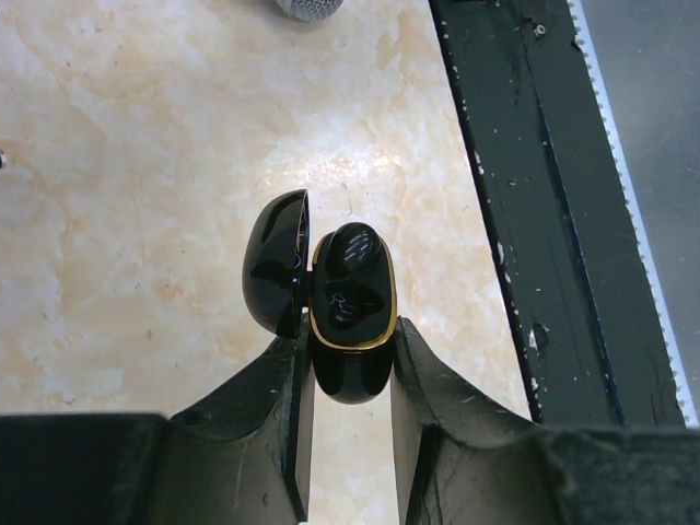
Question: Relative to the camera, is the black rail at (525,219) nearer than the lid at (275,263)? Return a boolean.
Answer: false

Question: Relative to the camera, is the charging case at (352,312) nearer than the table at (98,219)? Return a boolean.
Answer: true

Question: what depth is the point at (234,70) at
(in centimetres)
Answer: approx. 29.3 centimetres

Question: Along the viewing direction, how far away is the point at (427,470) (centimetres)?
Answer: approx. 6.1 centimetres

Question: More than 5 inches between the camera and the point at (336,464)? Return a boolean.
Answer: true

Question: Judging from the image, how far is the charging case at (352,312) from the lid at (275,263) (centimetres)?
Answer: approx. 2.3 centimetres

